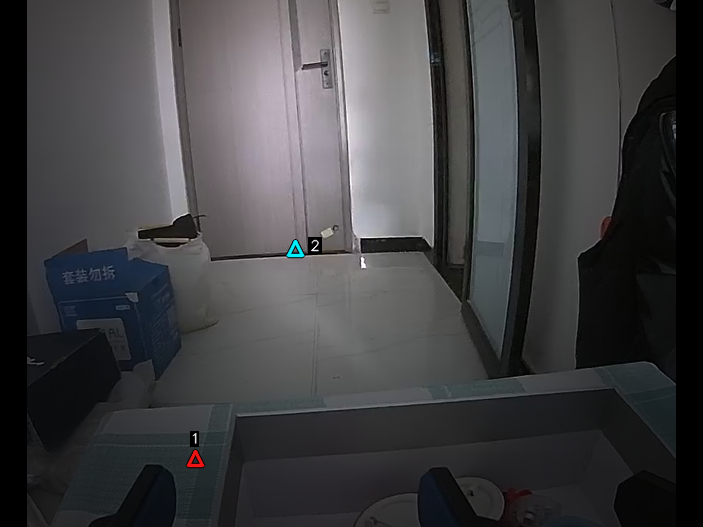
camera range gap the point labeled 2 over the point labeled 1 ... 2.16 m
